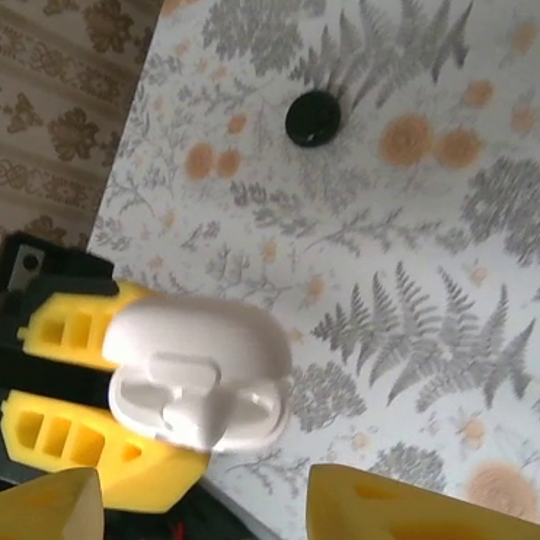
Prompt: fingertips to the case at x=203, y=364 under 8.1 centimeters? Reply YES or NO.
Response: YES

